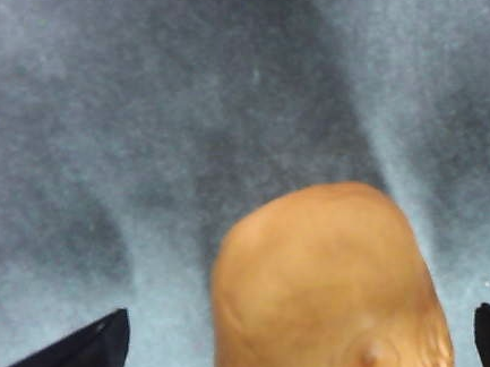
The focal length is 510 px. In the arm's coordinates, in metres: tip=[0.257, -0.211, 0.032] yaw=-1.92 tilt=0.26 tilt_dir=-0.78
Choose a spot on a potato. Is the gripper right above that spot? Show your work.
Potato: pixel (334, 359)
Going straight down, the gripper lands at: (303, 323)
Offset right in the image ≈ 0.002 m
Offset up in the image ≈ 0.004 m
Image right, in the arm's axes = (cos(yaw), sin(yaw)) = (cos(-1.92), sin(-1.92)) = (-0.342, -0.940)
Image up, in the arm's axes = (-sin(yaw), cos(yaw)) = (0.940, -0.342)
Move = offset right × image right + offset up × image up = 0.002 × (-0.342, -0.940) + 0.004 × (0.940, -0.342) = (0.003, -0.003) m
New position = tip + move = (0.257, -0.211) + (0.003, -0.003) = (0.260, -0.214) m
Distance to move = √(0.003² + (-0.003)²) = 0.004 m
Lined up (within 0.02 m)? 0.004 < 0.02, so yes
